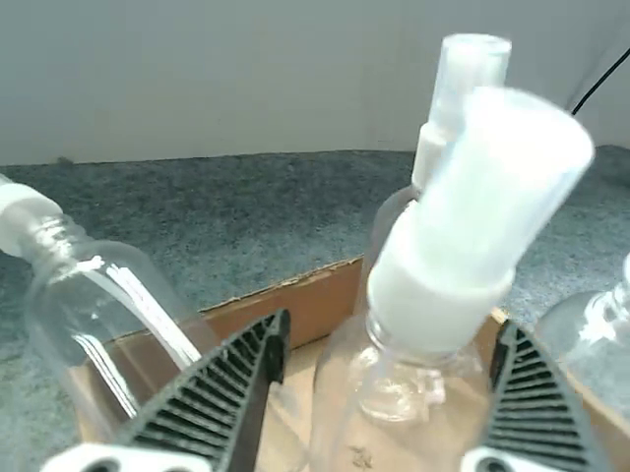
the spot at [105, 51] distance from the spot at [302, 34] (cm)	13
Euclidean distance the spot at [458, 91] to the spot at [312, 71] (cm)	23
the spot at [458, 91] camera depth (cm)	12
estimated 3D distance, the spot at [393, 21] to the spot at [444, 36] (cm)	5
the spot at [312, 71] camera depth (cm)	33
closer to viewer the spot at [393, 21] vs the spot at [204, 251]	spot at [204, 251]
